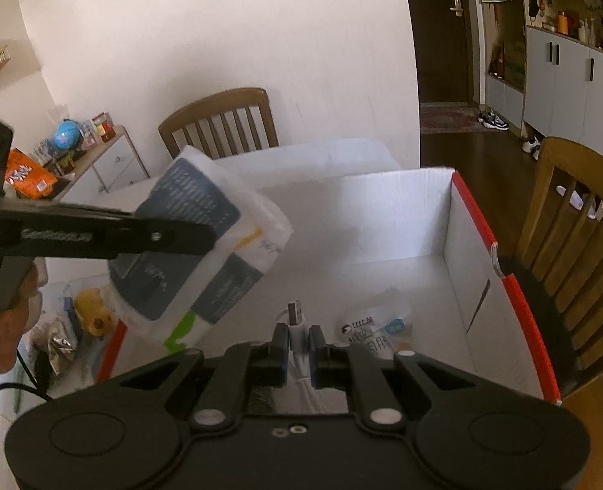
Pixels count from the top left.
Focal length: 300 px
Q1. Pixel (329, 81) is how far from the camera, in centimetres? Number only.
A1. 104.9

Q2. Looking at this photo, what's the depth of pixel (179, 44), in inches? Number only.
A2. 35.8

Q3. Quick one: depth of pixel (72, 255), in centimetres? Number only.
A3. 9.6

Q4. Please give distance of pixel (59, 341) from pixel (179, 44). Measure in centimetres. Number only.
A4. 112.2

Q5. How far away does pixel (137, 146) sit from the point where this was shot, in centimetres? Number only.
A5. 120.7

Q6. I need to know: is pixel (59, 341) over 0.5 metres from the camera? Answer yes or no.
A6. no

